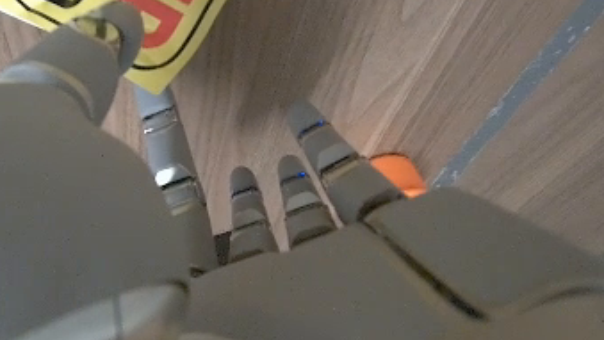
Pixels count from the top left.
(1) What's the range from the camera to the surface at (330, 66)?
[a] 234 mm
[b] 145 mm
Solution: a
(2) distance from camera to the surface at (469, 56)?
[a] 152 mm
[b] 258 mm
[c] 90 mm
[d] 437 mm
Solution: b
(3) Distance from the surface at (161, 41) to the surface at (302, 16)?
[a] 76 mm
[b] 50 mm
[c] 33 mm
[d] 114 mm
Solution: a
